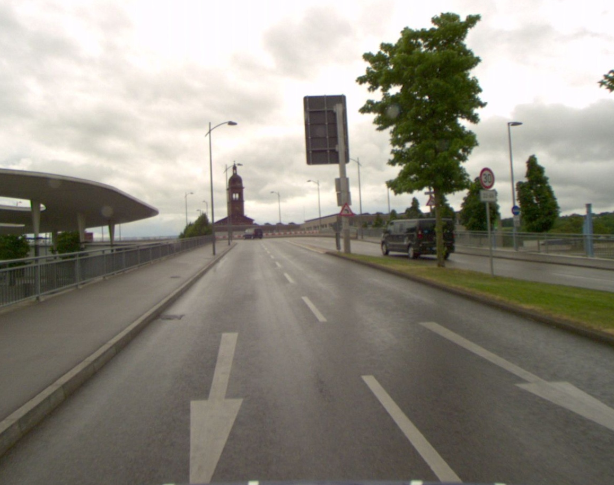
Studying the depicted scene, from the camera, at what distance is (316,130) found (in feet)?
85.4

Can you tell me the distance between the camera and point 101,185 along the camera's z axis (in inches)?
1262

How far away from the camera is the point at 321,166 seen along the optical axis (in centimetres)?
2614

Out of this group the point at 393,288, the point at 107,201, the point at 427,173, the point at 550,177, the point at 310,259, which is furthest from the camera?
the point at 107,201

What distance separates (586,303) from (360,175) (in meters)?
42.7

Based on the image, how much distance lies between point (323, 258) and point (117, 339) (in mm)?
17227

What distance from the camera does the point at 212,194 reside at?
30.4 m

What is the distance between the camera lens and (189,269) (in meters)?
19.8

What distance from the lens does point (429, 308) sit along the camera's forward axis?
9.75 m

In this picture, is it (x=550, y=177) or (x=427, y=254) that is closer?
(x=427, y=254)

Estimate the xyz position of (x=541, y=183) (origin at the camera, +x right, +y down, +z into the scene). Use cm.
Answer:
(1174, -299, 2615)

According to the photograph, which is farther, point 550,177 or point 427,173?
point 550,177

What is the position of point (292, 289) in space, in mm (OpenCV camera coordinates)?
(-484, 1282, 13298)

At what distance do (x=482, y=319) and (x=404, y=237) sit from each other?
16287mm

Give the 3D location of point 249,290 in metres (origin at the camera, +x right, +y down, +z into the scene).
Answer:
(-1.71, 1.35, 13.48)

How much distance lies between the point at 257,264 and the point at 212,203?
327 inches

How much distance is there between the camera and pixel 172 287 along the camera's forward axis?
13686 mm

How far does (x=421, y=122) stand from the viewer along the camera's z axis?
15.0 meters

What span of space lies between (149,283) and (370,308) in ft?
25.6

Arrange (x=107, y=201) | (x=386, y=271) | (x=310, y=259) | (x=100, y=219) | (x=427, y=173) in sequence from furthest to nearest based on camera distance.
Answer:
(x=100, y=219), (x=107, y=201), (x=310, y=259), (x=386, y=271), (x=427, y=173)

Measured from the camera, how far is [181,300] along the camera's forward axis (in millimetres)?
12060

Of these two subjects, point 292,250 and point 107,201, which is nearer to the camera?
point 292,250

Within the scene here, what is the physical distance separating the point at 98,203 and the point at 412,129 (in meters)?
29.9
